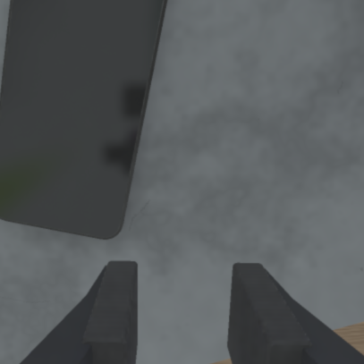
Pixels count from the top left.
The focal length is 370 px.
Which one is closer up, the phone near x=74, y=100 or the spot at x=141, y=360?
phone near x=74, y=100
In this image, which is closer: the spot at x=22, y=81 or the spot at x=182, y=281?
spot at x=22, y=81
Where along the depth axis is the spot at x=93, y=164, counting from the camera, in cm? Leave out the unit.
18.9
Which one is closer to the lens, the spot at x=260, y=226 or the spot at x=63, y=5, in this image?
spot at x=63, y=5
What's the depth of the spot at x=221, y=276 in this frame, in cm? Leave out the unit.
21.6
